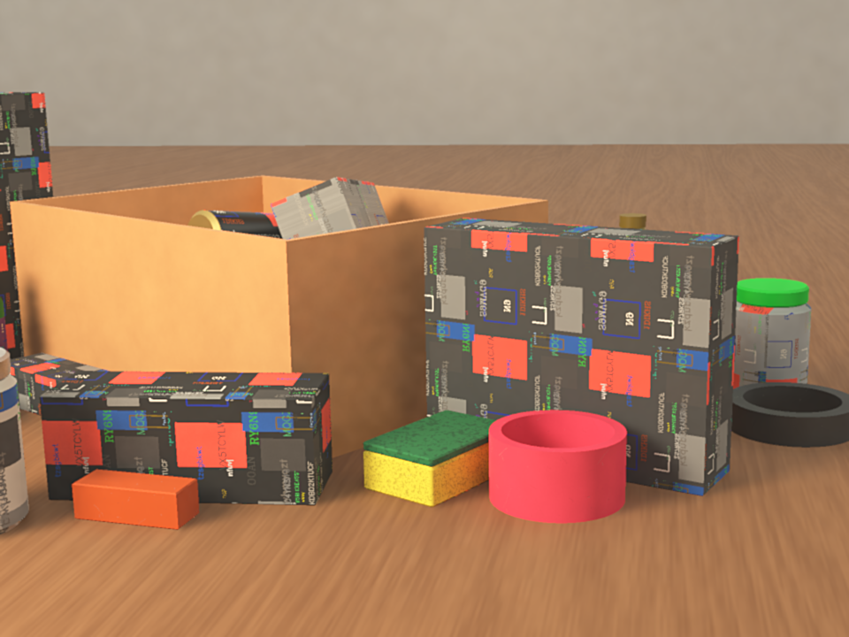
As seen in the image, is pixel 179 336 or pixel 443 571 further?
pixel 179 336

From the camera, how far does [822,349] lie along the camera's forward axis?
1191mm

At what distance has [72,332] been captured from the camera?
41.78 inches

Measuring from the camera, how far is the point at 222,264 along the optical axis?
887 mm

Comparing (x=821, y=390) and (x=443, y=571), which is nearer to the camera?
(x=443, y=571)

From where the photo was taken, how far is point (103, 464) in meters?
0.805

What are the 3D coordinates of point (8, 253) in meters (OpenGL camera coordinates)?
(-0.392, 0.061, -1.112)

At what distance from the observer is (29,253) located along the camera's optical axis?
3.581ft

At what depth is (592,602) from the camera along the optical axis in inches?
25.53

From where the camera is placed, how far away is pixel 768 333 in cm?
100.0

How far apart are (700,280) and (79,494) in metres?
0.432

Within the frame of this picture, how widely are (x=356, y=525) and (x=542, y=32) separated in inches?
134.55

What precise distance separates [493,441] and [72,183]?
244.1cm

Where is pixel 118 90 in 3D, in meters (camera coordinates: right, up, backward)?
(-1.119, 0.832, -4.304)

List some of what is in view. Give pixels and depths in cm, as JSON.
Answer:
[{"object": "box", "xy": [590, 334], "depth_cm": 82.3}]

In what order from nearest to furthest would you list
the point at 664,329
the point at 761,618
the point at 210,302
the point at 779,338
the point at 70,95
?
the point at 761,618
the point at 664,329
the point at 210,302
the point at 779,338
the point at 70,95

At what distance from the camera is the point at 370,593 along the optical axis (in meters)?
0.665

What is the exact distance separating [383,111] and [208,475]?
343.3cm
